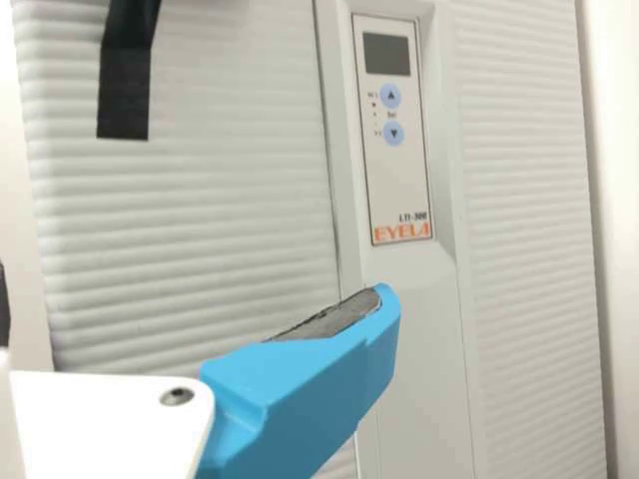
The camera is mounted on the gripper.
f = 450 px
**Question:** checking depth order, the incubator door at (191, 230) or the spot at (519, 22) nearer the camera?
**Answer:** incubator door at (191, 230)

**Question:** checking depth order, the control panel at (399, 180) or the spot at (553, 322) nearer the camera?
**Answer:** control panel at (399, 180)

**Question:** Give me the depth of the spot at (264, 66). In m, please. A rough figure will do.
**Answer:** 0.17

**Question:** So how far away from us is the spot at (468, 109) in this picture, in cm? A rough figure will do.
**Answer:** 20

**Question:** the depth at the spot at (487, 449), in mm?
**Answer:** 209

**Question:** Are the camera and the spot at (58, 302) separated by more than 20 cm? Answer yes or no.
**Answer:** No

